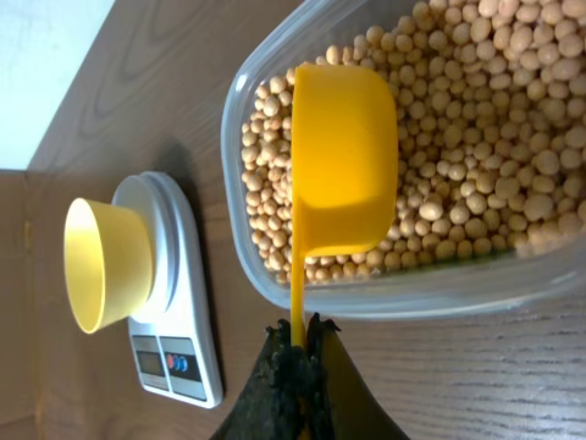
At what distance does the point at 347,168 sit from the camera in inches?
4.19

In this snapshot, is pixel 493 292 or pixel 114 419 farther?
pixel 114 419

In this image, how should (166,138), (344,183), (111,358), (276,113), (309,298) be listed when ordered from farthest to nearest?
(111,358)
(166,138)
(276,113)
(309,298)
(344,183)

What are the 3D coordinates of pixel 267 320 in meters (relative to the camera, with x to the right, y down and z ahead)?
(-0.018, 0.074, 0.291)

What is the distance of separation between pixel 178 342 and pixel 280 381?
305 millimetres

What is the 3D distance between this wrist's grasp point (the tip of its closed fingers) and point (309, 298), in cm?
6.3

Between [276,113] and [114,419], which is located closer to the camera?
[276,113]

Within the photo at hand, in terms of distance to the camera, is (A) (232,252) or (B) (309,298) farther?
(A) (232,252)

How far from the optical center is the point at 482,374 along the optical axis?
17.9cm

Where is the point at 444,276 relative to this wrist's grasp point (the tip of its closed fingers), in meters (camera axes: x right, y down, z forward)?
(0.047, -0.017, 0.024)

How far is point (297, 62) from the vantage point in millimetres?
170

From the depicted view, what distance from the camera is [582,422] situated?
0.498ft

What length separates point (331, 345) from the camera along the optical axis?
0.264 feet

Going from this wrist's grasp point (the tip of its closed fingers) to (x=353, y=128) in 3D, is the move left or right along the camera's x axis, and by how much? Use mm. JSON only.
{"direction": "right", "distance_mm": 17}

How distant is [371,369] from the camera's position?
0.737ft

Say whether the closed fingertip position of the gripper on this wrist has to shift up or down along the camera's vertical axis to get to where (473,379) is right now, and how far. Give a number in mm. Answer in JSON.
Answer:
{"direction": "down", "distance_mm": 39}

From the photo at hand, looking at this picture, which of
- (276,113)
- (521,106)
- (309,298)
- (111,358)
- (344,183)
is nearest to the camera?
(344,183)

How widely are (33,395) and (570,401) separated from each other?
112.6 cm

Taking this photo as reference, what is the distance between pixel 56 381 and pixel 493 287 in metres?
0.947

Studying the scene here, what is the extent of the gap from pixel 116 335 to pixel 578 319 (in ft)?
1.747

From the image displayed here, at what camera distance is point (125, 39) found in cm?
48.4

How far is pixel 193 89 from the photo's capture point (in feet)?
1.190

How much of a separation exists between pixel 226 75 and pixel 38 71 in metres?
0.480

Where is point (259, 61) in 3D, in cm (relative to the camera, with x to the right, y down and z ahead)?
(-1.5, -7.0, 17.3)

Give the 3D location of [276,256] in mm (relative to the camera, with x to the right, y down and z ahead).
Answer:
(-7, 16, 174)

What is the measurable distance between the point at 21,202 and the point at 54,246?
1.044 ft

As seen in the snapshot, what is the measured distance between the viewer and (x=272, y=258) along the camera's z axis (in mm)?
175
